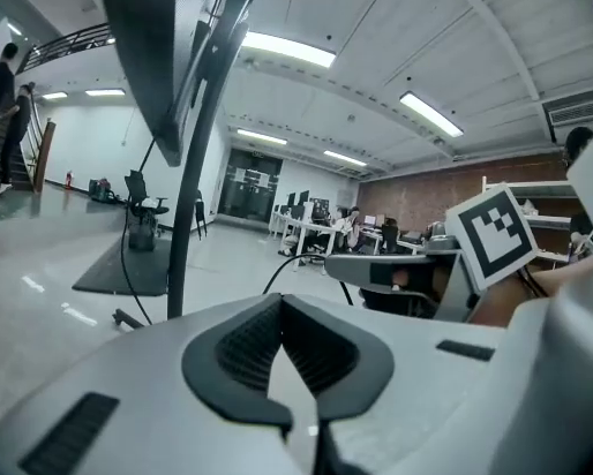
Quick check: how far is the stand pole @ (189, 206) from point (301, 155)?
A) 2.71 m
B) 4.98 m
B

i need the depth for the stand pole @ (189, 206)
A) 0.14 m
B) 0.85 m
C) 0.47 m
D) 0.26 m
C

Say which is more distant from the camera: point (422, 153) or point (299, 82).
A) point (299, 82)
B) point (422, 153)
B

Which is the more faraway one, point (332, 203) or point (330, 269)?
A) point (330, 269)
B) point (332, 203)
B

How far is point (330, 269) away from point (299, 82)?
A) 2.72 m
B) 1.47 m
A

